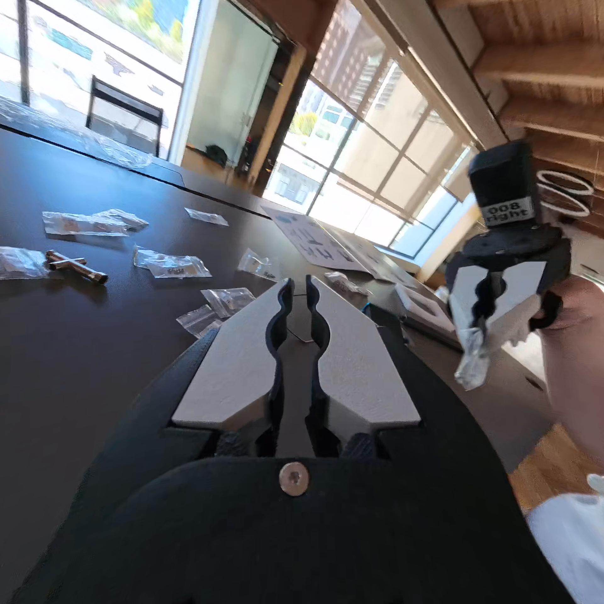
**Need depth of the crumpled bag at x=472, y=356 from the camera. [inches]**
7.4

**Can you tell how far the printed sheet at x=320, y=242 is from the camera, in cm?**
62.0

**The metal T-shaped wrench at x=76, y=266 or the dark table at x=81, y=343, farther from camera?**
metal T-shaped wrench

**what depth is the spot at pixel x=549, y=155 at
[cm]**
424.1

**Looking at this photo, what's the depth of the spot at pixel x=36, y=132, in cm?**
37.8

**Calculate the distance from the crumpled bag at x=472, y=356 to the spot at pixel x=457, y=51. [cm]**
434.2

